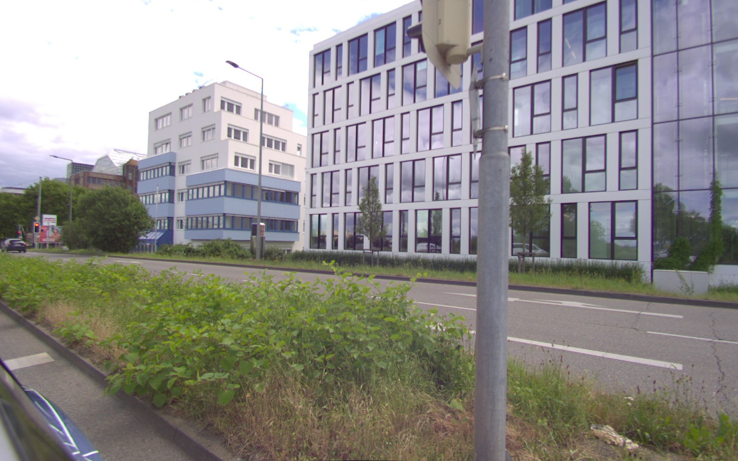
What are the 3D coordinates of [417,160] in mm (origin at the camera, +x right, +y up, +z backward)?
(3886, 4772, -27388)

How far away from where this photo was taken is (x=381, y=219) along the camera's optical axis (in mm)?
24461

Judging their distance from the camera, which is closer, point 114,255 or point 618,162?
point 618,162

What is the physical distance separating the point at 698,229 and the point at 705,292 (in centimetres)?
1456

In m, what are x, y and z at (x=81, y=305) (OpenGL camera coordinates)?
(-4.74, -1.26, -6.45)

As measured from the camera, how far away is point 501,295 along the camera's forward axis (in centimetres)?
985

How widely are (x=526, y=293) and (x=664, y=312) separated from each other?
3.18 m

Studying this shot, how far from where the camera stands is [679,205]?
19028mm

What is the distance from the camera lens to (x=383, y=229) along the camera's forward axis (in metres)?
24.4

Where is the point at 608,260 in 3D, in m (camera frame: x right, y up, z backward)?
(12.78, -1.57, -19.98)

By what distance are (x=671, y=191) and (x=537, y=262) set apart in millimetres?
7158

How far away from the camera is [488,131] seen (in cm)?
231

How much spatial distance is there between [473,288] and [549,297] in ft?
7.67

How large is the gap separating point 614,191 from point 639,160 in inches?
69.4

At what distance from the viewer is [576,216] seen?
20984 millimetres

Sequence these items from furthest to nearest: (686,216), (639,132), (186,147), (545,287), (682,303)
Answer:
(186,147) → (686,216) → (639,132) → (545,287) → (682,303)

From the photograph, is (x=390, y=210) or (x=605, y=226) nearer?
(x=605, y=226)

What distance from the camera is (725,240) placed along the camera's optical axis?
1792 cm

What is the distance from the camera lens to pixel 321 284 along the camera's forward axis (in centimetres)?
1258

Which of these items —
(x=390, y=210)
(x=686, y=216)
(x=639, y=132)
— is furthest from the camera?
(x=390, y=210)

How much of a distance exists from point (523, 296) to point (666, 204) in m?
18.0

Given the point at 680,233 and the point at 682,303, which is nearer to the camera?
the point at 682,303

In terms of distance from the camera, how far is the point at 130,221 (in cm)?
3308
